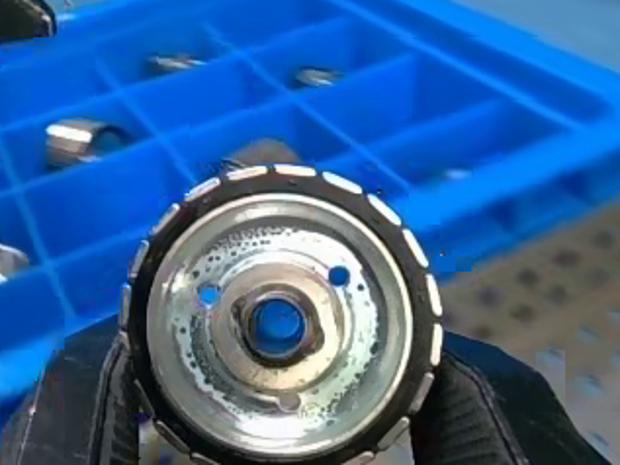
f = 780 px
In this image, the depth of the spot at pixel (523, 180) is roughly 22 centimeters.
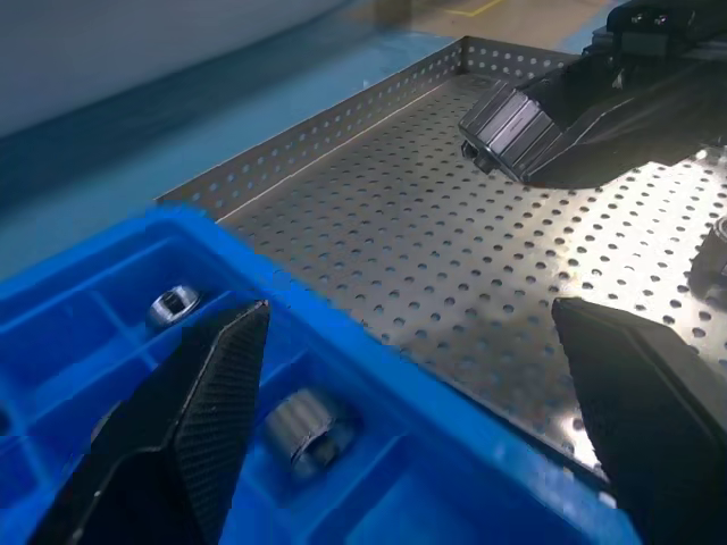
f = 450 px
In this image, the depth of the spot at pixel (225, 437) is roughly 8 centimeters.
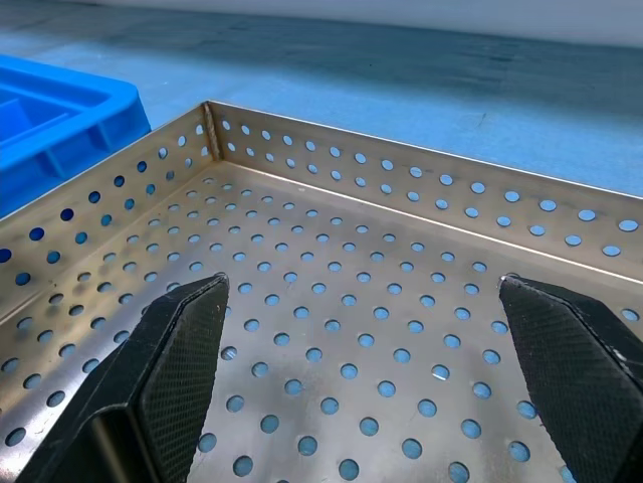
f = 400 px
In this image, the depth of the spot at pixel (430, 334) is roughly 15 centimeters.
